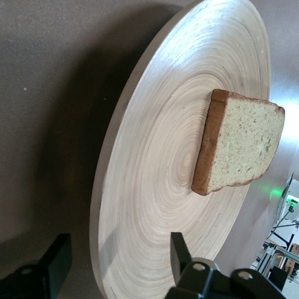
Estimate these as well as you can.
Am I, at my fingertips, closer than 0.031 m to the round light-tan wooden plate at 147,174? Reply YES or NO.
NO
